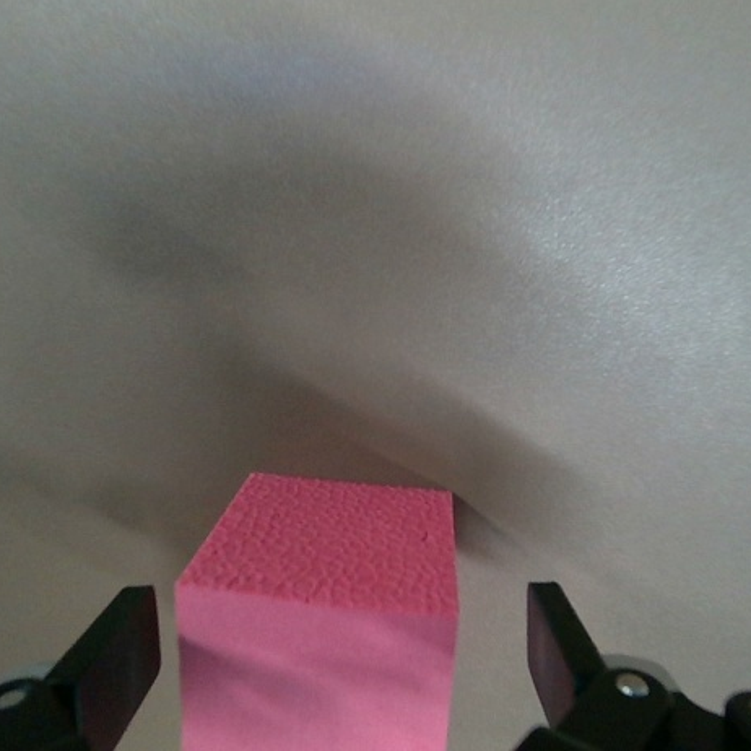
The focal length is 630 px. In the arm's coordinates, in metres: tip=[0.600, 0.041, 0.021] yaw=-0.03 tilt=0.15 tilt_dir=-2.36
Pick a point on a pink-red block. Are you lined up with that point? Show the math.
Pink-red block: pixel (324, 605)
Spot straight below the gripper: (344, 592)
Offset right in the image ≈ 0.003 m
Offset up in the image ≈ 0.021 m, ignoring height (the point only appears below the landing spot because of the viewpoint)
Image right, in the arm's axes = (cos(yaw), sin(yaw)) = (cos(-0.03), sin(-0.03)) = (1.000, -0.030)
Image up, in the arm's axes = (-sin(yaw), cos(yaw)) = (0.030, 1.000)
Move = offset right × image right + offset up × image up = 0.003 × (1.000, -0.030) + 0.021 × (0.030, 1.000) = (0.004, 0.021) m
Goal = tip + move = (0.600, 0.041) + (0.004, 0.021) = (0.604, 0.062) m
Distance to move = √(0.004² + 0.021²) = 0.021 m
Lined up (within 0.02 m)? 0.021 ≥ 0.02, so no
